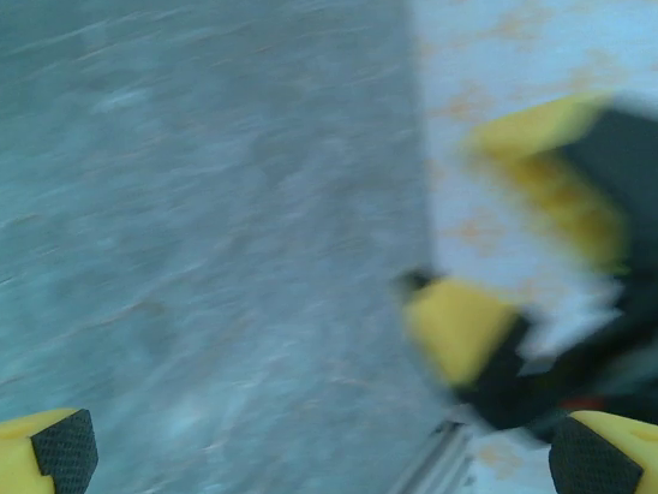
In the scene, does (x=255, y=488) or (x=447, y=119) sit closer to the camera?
(x=255, y=488)

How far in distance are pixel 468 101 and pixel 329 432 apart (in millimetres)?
376

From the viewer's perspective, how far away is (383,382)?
42.2cm

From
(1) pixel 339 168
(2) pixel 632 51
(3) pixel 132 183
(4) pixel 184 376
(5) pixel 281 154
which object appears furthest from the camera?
(2) pixel 632 51

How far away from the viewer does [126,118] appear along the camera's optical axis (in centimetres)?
22.4

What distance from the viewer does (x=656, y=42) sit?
1.392ft

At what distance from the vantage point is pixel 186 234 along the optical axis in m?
0.25

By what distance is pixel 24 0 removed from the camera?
0.619 feet

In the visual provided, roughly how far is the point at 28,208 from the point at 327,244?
8.21 inches

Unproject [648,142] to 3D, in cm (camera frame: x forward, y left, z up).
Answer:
(14.0, -9.4, 3.1)

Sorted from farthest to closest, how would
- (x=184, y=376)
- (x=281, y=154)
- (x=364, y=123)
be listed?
(x=364, y=123), (x=281, y=154), (x=184, y=376)

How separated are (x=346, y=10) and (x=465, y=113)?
0.649 ft

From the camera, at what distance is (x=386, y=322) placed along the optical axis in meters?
0.43

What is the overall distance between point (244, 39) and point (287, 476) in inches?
11.16

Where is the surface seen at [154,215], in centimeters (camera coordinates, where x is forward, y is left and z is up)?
(23.5, 8.8, 1.6)

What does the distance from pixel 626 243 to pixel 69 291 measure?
20.6 centimetres

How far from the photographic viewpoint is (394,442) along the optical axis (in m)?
0.44

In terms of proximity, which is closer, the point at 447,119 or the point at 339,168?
the point at 339,168

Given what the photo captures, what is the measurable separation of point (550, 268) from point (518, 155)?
0.39m

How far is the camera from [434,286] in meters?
0.24

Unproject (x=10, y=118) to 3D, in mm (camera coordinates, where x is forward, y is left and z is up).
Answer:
(183, 125, 51)

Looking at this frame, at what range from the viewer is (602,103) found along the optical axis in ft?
0.48
